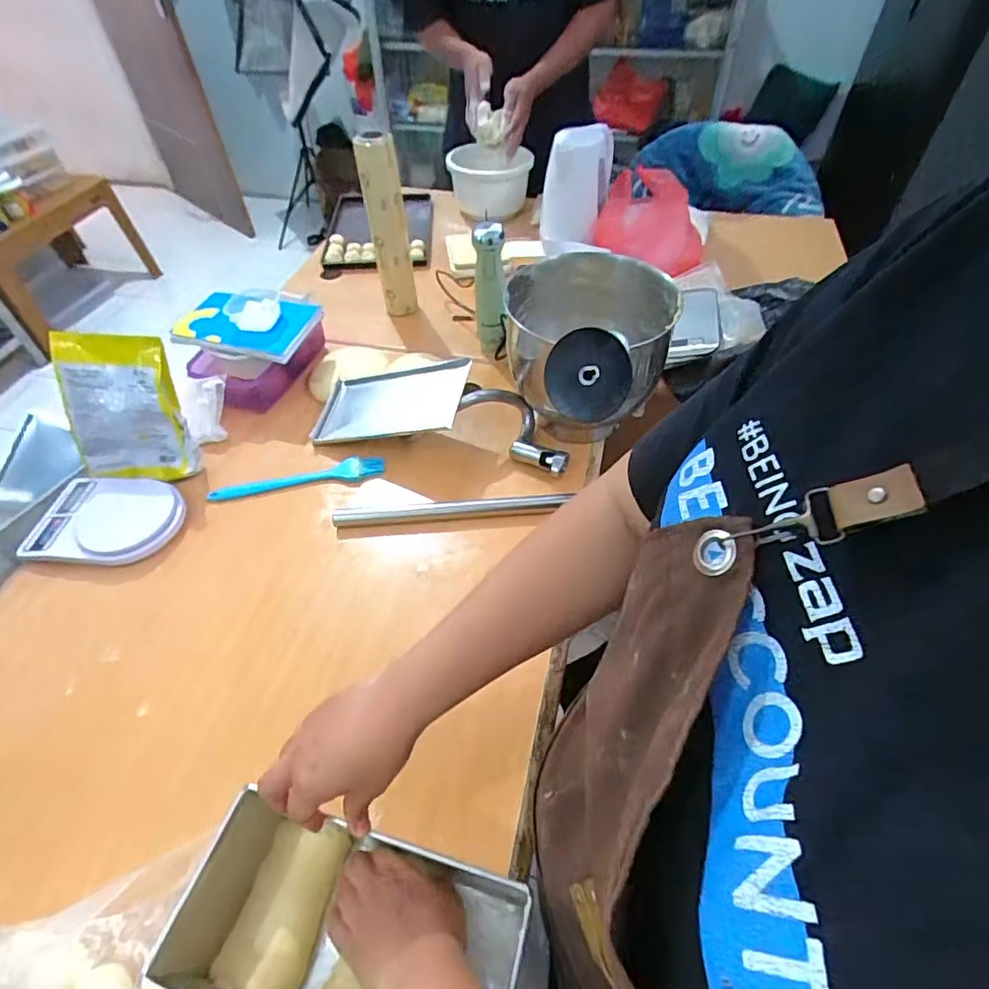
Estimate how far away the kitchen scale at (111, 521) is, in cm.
74.2
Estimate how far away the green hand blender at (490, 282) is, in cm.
90.4
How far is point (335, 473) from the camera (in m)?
0.784
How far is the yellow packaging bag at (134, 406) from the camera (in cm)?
75.6
